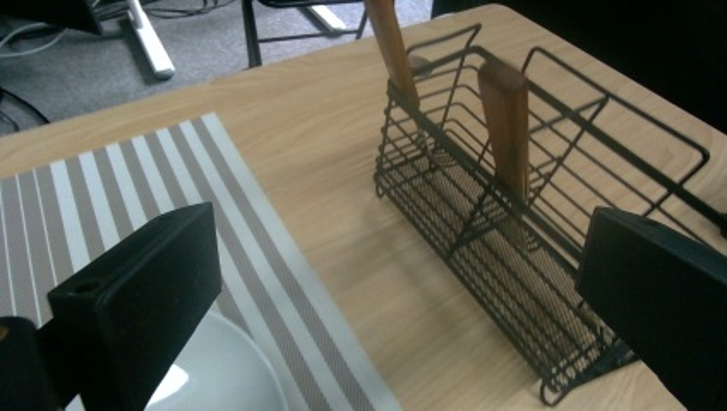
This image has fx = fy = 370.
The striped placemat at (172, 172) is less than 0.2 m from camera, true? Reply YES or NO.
NO

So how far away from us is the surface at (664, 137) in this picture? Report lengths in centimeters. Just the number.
42.1

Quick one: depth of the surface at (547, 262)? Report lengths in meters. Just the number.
0.302

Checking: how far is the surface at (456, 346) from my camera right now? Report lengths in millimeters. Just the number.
259

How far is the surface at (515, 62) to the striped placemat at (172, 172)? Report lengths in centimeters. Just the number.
43.8

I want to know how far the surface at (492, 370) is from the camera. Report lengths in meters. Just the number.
0.251

